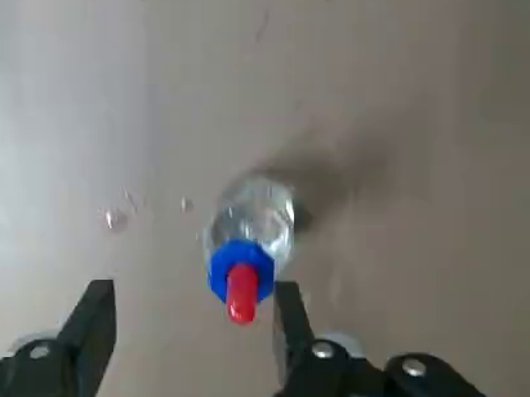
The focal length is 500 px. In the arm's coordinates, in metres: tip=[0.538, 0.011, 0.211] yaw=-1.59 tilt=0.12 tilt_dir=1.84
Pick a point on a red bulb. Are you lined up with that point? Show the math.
Red bulb: pixel (243, 280)
Going straight down, the gripper lands at: (246, 159)
Error right in the picture ≈ 0.008 m
Error up in the picture ≈ -0.035 m
Picture right, in the arm's axes = (cos(yaw), sin(yaw)) = (cos(-1.59), sin(-1.59)) = (-0.019, -1.000)
Picture up, in the arm's axes = (-sin(yaw), cos(yaw)) = (1.000, -0.019)
Move = error right × picture right + error up × picture up = 0.008 × (-0.019, -1.000) + (-0.035) × (1.000, -0.019) = (-0.035, -0.007) m
Goal = tip + move = (0.538, 0.011) + (-0.035, -0.007) = (0.503, 0.004) m
Length of the move = √((-0.035)² + (-0.007)²) = 0.036 m
Lined up (within 0.02 m)? 0.036 ≥ 0.02, so no
